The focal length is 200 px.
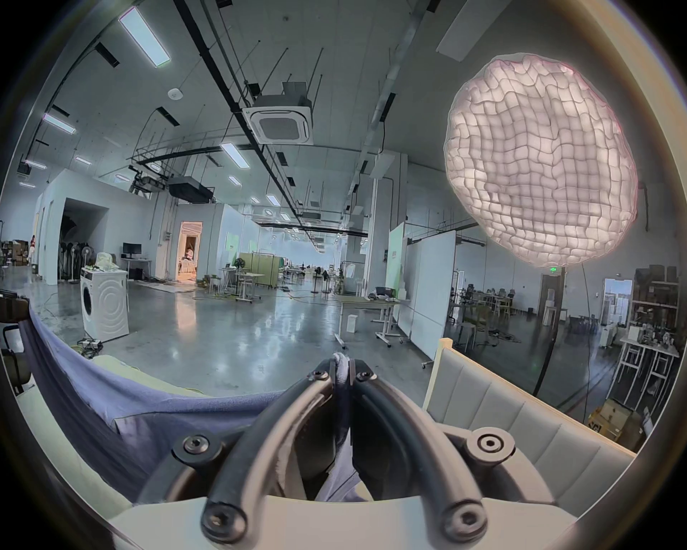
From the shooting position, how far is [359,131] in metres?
4.914

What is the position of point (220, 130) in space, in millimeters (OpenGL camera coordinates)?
(-3655, 4280, -4302)

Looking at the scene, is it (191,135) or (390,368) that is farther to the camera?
(191,135)

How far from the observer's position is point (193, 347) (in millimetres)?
2020

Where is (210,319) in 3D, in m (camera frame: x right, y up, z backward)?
(-2.462, -0.825, -3.190)

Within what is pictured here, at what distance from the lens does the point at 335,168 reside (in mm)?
6964

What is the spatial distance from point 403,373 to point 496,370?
5.297ft

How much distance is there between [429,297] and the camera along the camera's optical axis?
9.321 ft

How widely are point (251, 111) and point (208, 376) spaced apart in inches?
133.73

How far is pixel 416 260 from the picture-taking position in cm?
350.2

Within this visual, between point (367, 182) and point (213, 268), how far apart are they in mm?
6102

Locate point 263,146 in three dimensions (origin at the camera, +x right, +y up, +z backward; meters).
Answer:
(-1.864, 3.008, -3.906)

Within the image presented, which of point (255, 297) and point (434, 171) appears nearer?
point (255, 297)

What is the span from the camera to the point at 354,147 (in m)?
5.739

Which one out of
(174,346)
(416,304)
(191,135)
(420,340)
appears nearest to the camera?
(174,346)

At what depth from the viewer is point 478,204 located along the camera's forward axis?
29.04 inches

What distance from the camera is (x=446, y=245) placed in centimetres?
246.7

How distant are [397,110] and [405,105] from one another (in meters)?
0.275

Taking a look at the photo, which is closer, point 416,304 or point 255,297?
point 416,304

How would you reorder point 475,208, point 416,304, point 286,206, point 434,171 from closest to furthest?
point 475,208 < point 416,304 < point 434,171 < point 286,206

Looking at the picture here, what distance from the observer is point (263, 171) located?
6.186 m

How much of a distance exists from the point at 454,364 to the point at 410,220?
6982 mm

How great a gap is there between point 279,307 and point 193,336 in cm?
269.4
